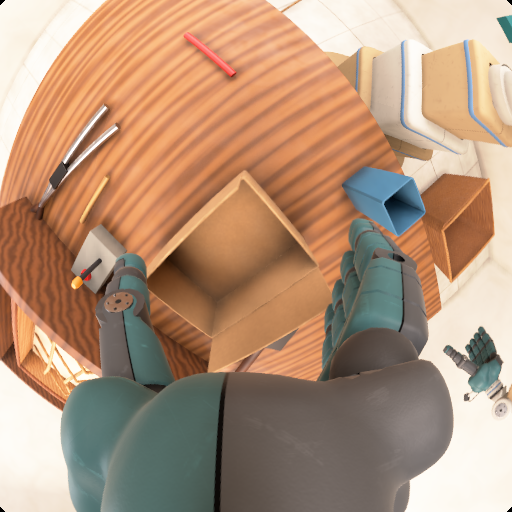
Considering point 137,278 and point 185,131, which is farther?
point 185,131

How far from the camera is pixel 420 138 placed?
0.399 m

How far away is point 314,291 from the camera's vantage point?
0.862 feet

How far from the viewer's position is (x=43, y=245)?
0.307m

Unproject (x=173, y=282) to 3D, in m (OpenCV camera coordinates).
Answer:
(-0.146, 0.047, 0.362)

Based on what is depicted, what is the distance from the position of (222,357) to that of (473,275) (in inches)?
97.34

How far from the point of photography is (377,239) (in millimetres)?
110

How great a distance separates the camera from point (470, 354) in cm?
42.2

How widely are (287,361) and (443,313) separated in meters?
1.928

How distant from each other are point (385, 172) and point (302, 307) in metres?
0.225

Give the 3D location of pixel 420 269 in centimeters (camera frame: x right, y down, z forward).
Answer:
(40.7, 3.3, 42.6)

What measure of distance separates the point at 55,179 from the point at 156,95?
0.262m

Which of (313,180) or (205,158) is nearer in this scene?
(205,158)

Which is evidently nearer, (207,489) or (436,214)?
(207,489)

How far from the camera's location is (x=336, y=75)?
9.77 inches

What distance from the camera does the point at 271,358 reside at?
53.7 centimetres

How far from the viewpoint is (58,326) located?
0.858 feet

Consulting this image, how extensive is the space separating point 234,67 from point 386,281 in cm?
35.7

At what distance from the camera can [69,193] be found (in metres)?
0.314

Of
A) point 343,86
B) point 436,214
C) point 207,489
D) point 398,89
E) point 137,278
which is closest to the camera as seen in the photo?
point 207,489

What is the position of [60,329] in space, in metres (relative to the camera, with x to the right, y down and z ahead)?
(-0.356, 0.134, 0.262)

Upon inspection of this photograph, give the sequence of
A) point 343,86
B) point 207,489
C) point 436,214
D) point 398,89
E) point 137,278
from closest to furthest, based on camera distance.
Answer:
point 207,489 → point 137,278 → point 343,86 → point 398,89 → point 436,214

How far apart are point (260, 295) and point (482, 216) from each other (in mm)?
1570
